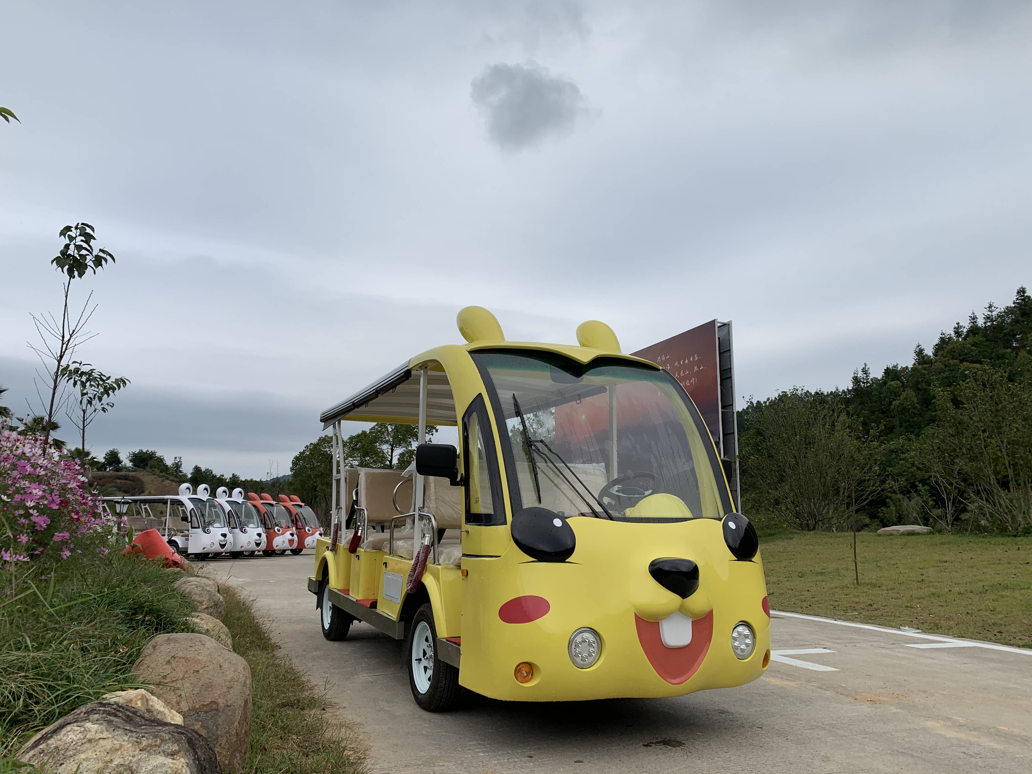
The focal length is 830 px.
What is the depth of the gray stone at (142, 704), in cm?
336.5
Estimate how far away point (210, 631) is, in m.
5.83
